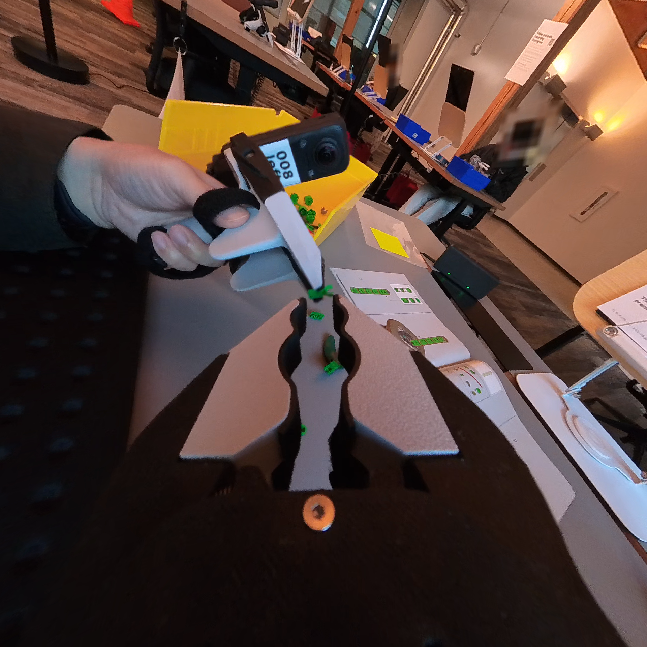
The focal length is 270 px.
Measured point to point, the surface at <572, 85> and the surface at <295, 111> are 4.87m apart.
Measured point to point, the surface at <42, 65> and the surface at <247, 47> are 1.62m apart.
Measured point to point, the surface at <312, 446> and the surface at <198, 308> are 0.16m apart.
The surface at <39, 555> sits 0.12m from the camera.
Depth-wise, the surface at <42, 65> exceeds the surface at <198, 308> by 1.45m.
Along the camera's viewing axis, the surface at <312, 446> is 0.22m out.
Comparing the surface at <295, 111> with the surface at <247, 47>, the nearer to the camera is the surface at <247, 47>.
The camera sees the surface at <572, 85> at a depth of 4.72m.
